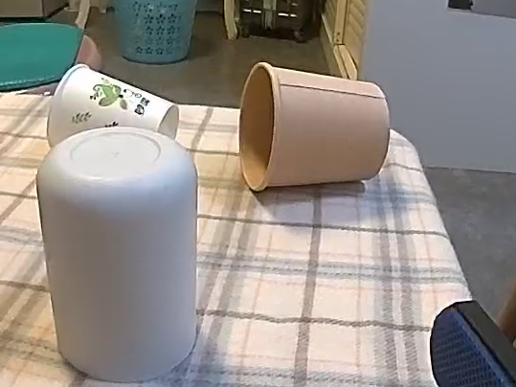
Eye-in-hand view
Scanning the image like a line of English text, which would you come to first, the tan cup @ 312,138 or the white leaf-print cup @ 108,104? -> the white leaf-print cup
In standard image pixel coordinates, would the check x(the white leaf-print cup @ 108,104) < x(the tan cup @ 312,138) pass? -> yes
